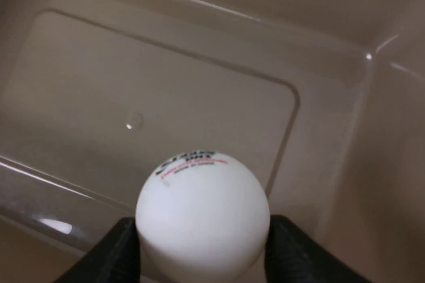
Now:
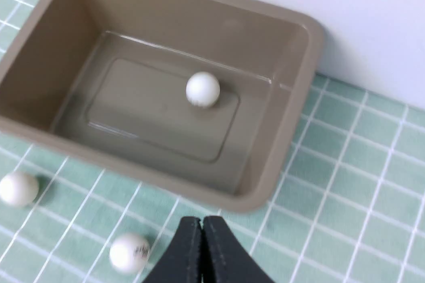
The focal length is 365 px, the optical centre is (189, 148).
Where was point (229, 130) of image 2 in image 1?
[279, 171]
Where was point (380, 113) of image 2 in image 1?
out of view
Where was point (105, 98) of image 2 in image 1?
[19, 100]
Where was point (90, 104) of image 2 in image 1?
out of view
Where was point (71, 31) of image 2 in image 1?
out of view
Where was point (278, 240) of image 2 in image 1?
out of view
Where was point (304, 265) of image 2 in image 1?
out of view
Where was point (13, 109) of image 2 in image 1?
out of view
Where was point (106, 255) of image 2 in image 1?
out of view
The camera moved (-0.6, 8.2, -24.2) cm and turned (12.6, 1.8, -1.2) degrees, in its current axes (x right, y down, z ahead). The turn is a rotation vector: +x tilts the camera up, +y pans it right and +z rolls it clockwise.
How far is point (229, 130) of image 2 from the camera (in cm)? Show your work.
In image 1: (279, 171)
Lens distortion: small
Corrected for the turn = (279, 171) rotated by (-12.6, -1.8, 1.2) degrees = (269, 255)
Shift in y = 255 − 130 = 125 px
Pixels from centre = 255 − 148 = 107 px
Depth = (focal length × move down − pixels from centre × move ahead) ÷ shift = (365 × 8.2 − 107 × (-24.2)) ÷ 125 = (2993 − (-2589.4)) ÷ 125 = 5582.4 ÷ 125 = 44.7 cm
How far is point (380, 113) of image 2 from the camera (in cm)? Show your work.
In image 1: out of view, so can't triangulate
Depth ≈ 44.4 cm
